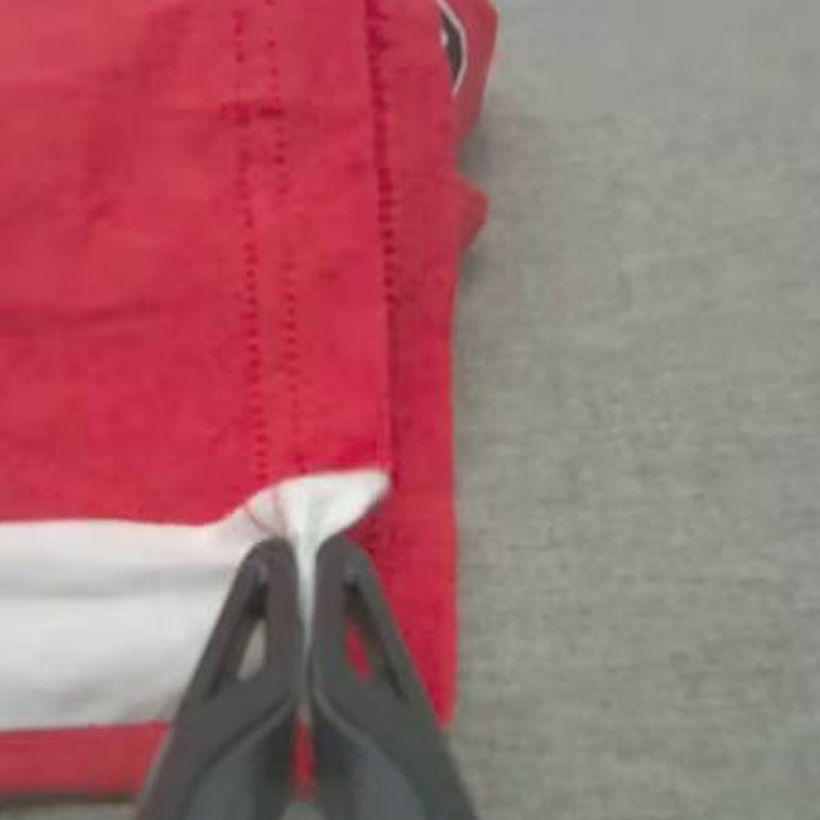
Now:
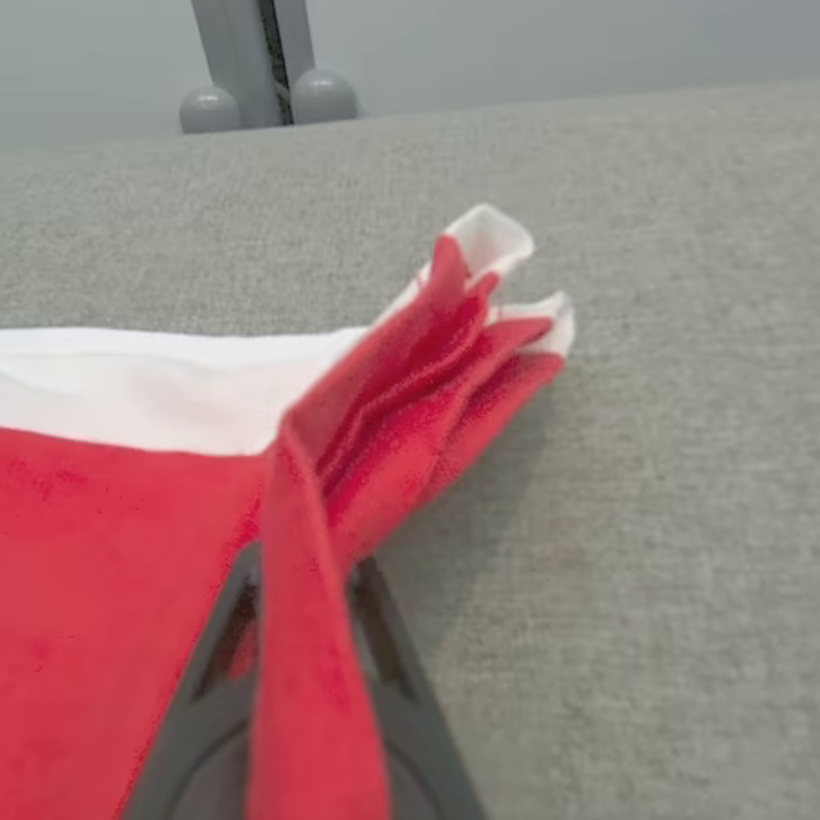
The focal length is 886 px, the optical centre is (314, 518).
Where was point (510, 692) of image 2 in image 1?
[564, 187]
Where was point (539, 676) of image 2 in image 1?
[584, 176]
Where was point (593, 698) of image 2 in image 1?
[626, 179]
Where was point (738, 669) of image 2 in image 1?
[731, 151]
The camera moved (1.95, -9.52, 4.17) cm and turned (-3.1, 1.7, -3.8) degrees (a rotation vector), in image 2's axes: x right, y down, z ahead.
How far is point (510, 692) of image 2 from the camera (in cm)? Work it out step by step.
In image 1: (564, 187)
Lens distortion: small
With the camera's turn undone = (564, 187) rotated by (3.1, -1.7, 3.8) degrees = (564, 151)
Parallax in y = 151 - 692 = -541 px
Pixels from centre = 151 - 518 = -367 px
Depth = (focal length * move down - pixels from centre * move ahead) / parallax = (886 * (-9.52) - (-367) * 4.17) / (-541) = (-8434.72 - (-1530.39)) / (-541) = -6904.33 / (-541) = 12.8 cm
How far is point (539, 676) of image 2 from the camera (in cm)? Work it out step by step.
In image 1: (584, 176)
Lens distortion: small
With the camera's turn undone = (584, 176) rotated by (3.1, -1.7, 3.8) degrees = (585, 141)
Parallax in y = 141 - 676 = -535 px
Pixels from centre = 141 - 518 = -377 px
Depth = (focal length * move down - pixels from centre * move ahead) / parallax = (886 * (-9.52) - (-377) * 4.17) / (-535) = (-8434.72 - (-1572.09)) / (-535) = -6862.63 / (-535) = 12.8 cm
